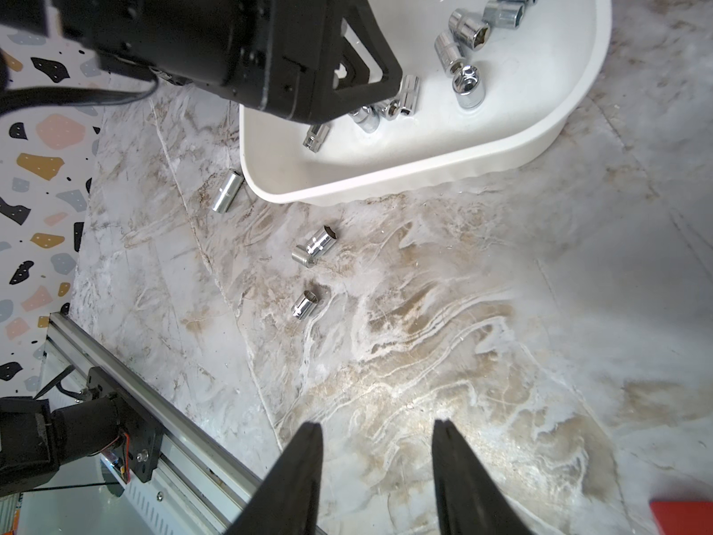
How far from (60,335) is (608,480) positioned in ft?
2.603

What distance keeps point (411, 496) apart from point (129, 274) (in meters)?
0.474

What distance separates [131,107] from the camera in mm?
501

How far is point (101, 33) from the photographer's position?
0.108 meters

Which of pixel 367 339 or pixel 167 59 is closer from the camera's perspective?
pixel 167 59

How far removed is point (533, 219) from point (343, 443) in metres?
0.224

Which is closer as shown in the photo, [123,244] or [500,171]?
[500,171]

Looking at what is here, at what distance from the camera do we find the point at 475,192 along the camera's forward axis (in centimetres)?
21.3

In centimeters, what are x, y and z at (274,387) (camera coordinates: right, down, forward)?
(-8.0, 11.0, 30.5)

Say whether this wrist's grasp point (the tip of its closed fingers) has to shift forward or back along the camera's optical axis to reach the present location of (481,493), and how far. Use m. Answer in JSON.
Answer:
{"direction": "back", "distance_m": 0.032}

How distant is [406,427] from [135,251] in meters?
0.452

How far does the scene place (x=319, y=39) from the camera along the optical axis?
5.02 inches

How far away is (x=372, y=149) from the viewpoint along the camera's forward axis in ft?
0.849

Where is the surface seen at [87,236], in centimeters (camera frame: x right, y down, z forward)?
(-46.2, -5.0, 55.4)

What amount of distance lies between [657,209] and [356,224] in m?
0.203

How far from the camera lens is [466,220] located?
21.6 centimetres

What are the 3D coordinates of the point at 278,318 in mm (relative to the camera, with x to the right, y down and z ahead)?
(-77, 47, 308)

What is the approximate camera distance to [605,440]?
166 millimetres

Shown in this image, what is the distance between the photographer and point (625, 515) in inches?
6.26

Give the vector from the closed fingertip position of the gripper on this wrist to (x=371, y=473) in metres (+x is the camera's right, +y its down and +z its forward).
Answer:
(0.005, 0.105, 0.148)

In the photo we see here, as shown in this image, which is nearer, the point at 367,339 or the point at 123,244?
the point at 367,339

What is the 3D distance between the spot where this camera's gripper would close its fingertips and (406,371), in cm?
14.4

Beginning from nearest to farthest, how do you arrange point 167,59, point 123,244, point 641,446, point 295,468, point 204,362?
point 295,468 < point 167,59 < point 641,446 < point 204,362 < point 123,244

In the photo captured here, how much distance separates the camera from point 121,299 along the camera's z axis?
0.475 m

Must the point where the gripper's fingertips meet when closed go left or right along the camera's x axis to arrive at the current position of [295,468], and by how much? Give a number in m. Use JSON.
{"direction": "left", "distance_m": 0.022}

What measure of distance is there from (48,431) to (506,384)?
0.499m

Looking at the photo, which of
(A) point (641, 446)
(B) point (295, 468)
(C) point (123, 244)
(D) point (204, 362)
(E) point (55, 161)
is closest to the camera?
(B) point (295, 468)
